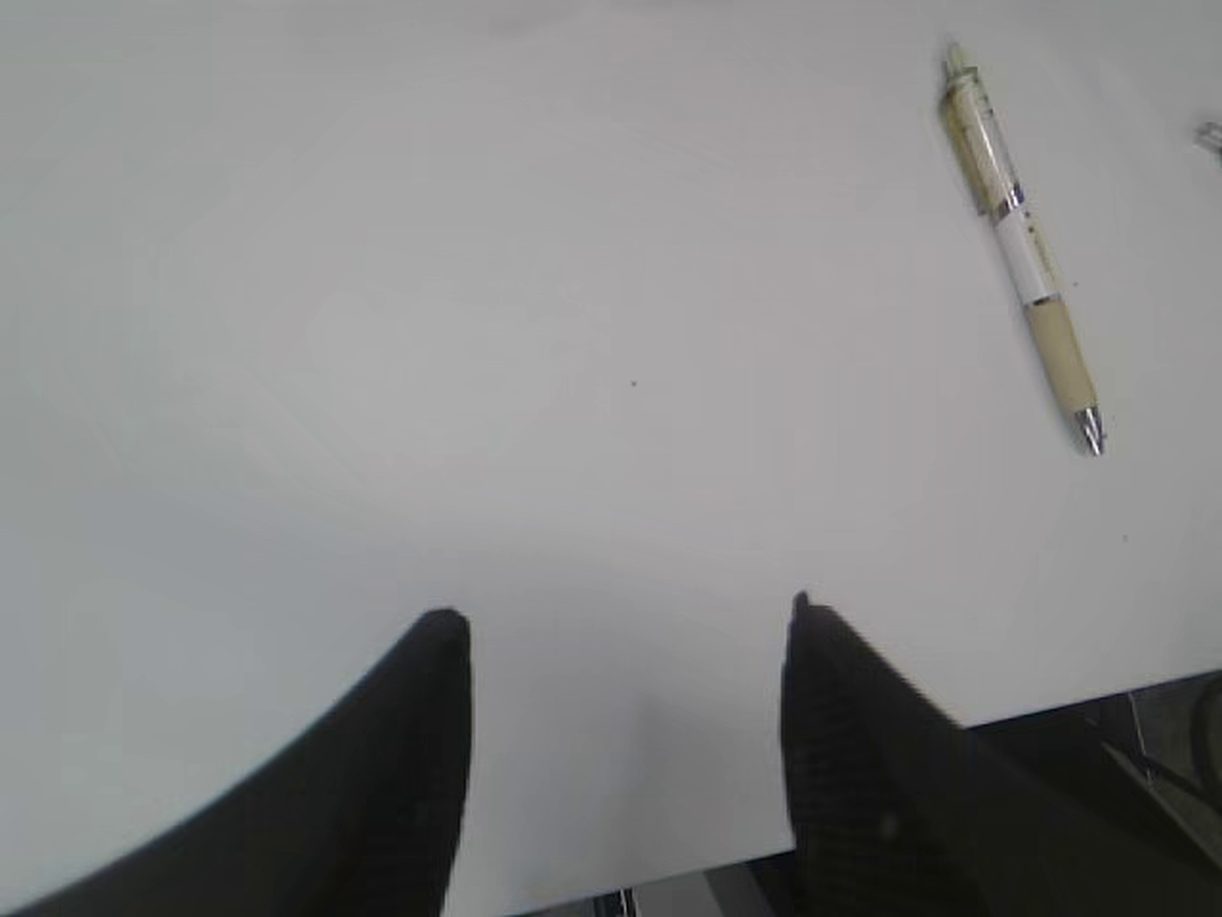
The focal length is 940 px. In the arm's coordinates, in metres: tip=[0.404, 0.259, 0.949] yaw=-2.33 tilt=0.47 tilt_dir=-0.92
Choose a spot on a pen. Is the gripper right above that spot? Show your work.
Pen: pixel (969, 119)
Going straight down, the gripper lands at: (576, 578)
Error right in the picture ≈ 0.131 m
Error up in the picture ≈ 0.155 m
Picture right, in the arm's axes = (cos(yaw), sin(yaw)) = (cos(-2.33), sin(-2.33)) = (-0.688, -0.725)
Picture up, in the arm's axes = (-sin(yaw), cos(yaw)) = (0.725, -0.688)
Move = error right * picture right + error up * picture up = 0.131 * (-0.688, -0.725) + 0.155 * (0.725, -0.688) = (0.022, -0.202) m
Target = tip + move = (0.404, 0.259) + (0.022, -0.202) = (0.426, 0.057) m
Length of the move = sqrt(0.022^2 + (-0.202)^2) = 0.203 m
Lined up (within 0.02 m)? 0.203 >= 0.02, so no
